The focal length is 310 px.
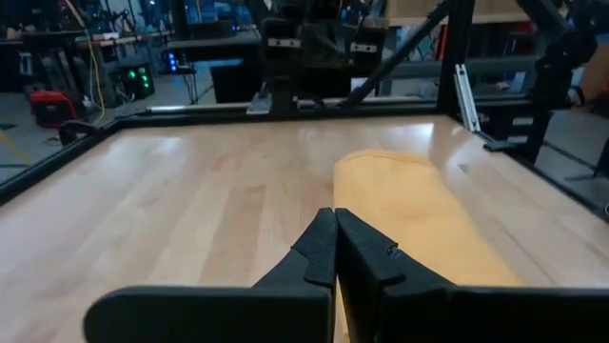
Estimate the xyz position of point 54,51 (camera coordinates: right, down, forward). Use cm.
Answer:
(-288.1, -140.7, 347.9)

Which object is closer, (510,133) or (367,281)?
(367,281)

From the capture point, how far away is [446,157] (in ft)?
1.715

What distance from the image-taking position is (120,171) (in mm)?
533

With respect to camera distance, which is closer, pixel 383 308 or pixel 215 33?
pixel 383 308

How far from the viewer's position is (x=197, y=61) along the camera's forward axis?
42.48 inches

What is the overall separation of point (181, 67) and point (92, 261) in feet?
3.097

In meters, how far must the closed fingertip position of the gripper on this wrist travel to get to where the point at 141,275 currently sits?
0.279

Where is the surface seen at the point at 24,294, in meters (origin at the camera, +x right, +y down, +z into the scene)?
(-0.267, 0.113, 0.289)

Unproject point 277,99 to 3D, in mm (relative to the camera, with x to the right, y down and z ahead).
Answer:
(-67, -170, 693)

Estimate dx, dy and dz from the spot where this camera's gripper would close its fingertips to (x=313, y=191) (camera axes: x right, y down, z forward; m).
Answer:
(-0.001, 0.004, 0.345)

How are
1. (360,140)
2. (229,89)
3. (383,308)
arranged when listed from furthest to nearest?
(229,89), (360,140), (383,308)

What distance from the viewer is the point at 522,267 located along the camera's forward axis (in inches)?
12.05

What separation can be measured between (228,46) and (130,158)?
2.005 feet

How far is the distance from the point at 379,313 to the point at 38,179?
0.637 meters

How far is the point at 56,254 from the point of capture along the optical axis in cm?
33.9

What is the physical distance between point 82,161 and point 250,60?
0.663m

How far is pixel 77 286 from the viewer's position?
0.973 ft

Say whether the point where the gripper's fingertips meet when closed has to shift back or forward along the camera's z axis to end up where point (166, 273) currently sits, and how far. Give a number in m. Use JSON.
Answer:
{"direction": "forward", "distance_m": 0.201}

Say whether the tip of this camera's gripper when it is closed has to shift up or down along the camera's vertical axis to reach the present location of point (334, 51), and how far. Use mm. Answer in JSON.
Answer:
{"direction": "up", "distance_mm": 197}

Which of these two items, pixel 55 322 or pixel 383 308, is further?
pixel 55 322

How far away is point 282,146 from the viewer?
604 mm

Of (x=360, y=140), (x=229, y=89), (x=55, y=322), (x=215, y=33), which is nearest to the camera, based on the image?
(x=55, y=322)

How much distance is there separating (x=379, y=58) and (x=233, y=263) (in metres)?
0.375

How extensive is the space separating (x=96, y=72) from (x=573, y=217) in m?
4.491

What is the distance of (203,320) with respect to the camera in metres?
0.036

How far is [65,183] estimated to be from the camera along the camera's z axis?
0.498 m
